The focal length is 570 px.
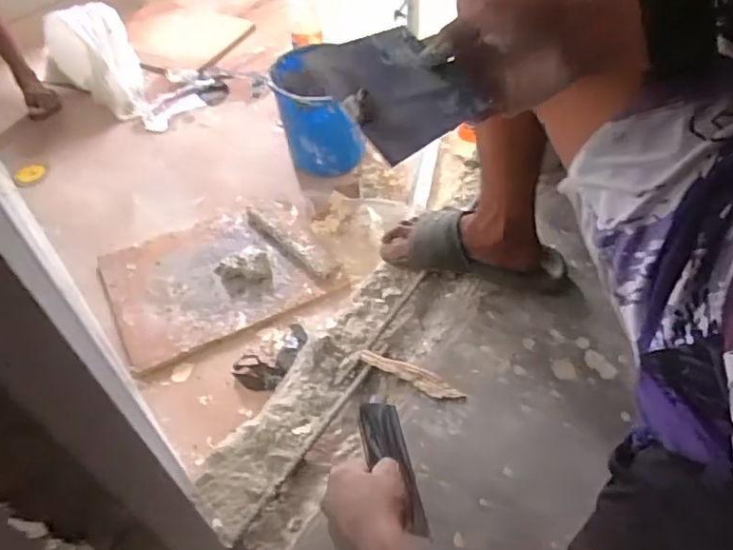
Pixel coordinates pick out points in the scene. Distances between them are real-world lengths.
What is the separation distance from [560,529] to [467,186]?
615mm

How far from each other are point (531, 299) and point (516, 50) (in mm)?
470

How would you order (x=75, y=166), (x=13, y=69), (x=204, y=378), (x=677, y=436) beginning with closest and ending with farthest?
(x=677, y=436), (x=204, y=378), (x=75, y=166), (x=13, y=69)

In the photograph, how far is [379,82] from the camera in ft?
1.526

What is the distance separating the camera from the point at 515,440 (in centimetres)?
73.4

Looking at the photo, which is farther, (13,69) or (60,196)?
(13,69)

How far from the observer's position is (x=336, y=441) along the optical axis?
742 mm

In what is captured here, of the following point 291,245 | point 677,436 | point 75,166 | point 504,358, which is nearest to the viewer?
point 677,436

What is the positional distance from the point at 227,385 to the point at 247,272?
265mm

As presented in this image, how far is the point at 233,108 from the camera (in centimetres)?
169.5

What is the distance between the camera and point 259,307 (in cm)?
119.7

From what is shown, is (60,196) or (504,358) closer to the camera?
(504,358)

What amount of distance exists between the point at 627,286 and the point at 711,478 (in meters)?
0.184

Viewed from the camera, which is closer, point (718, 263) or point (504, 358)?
point (718, 263)

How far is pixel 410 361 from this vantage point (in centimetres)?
80.5

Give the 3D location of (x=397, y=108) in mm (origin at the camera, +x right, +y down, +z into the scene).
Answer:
(24, -132, 448)

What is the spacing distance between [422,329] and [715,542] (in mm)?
493

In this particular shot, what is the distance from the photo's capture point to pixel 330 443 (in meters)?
0.740

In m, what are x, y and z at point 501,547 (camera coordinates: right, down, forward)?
(0.152, 0.308, 0.647)

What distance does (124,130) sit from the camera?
163.6 centimetres

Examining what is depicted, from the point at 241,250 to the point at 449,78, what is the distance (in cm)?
89.6

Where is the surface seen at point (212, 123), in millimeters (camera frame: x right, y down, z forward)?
(-453, -445, 1648)

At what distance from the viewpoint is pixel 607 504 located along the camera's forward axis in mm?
452
